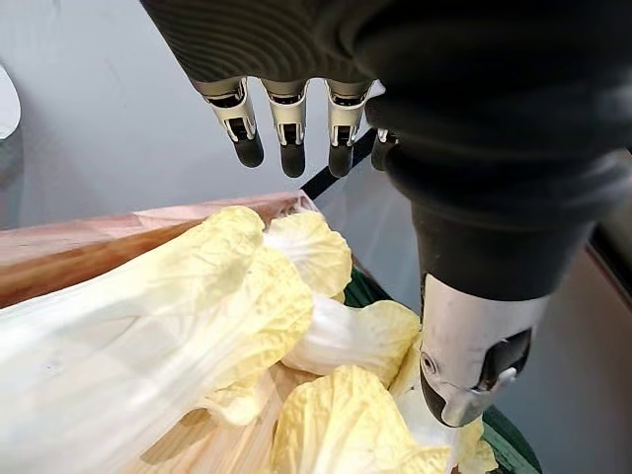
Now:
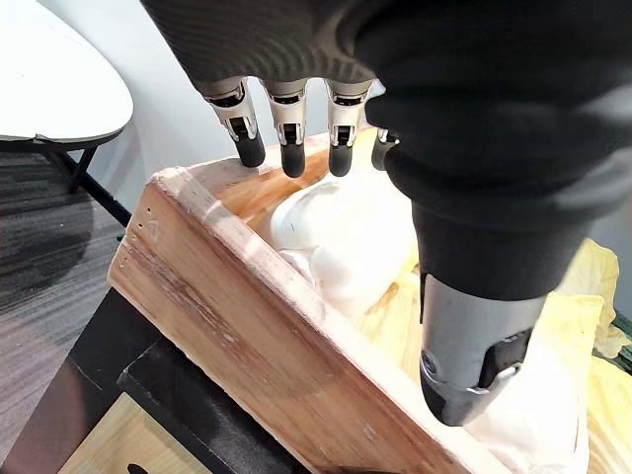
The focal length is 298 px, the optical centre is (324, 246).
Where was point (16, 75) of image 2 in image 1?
out of view
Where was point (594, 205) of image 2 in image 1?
on the gripper
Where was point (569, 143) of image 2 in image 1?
on the gripper
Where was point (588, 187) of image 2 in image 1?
on the gripper
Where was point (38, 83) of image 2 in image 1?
out of view
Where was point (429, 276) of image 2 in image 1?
on the gripper
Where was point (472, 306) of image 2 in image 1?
on the gripper
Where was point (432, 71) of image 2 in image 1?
on the gripper
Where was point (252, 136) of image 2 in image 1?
on the gripper
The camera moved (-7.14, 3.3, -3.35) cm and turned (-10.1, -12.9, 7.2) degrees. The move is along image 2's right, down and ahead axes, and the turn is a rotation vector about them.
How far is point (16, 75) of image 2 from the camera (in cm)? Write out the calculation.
Same point in image 1: out of view, so can't triangulate
Estimated depth ≈ 57.5 cm
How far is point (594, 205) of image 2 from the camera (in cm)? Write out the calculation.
Same point in image 1: it moves with the camera, so can't triangulate
Estimated depth ≈ 4.9 cm
